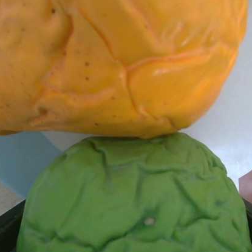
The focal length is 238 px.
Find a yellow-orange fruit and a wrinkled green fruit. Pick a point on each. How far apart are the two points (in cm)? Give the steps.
Yellow-orange fruit: pixel (101, 57), depth ≈ 4.6 cm
Wrinkled green fruit: pixel (133, 203), depth ≈ 6.0 cm
Offset across the image ≈ 3.3 cm
Depth offset = 6.0 - 4.6 = 1.4 cm
Straight-line distance = √(offset across the image² + depth offset²) = √(3.3² + 1.4²) = 3.6 cm
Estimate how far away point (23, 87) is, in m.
0.054
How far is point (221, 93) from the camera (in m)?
0.106
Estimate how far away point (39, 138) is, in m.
0.102
